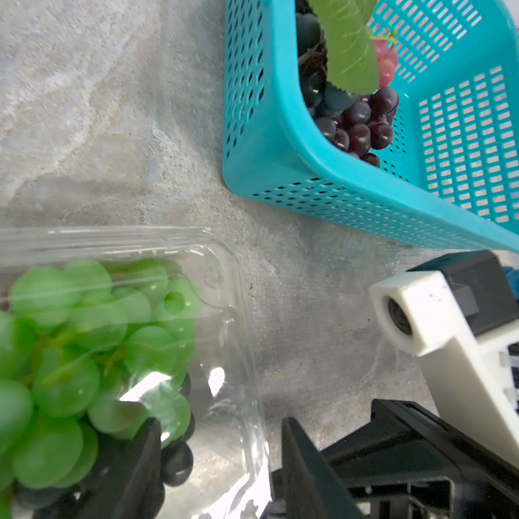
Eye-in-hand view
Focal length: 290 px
**Question:** With pixel x increasing to the right, is the image centre's x minus the green leaf @ (350, 58)'s x-coordinate negative or positive?
**Answer:** negative

**Question:** In the camera image, if the gripper moves a little to the left, is it moving toward or away from the green leaf @ (350, 58)?
**Answer:** away from

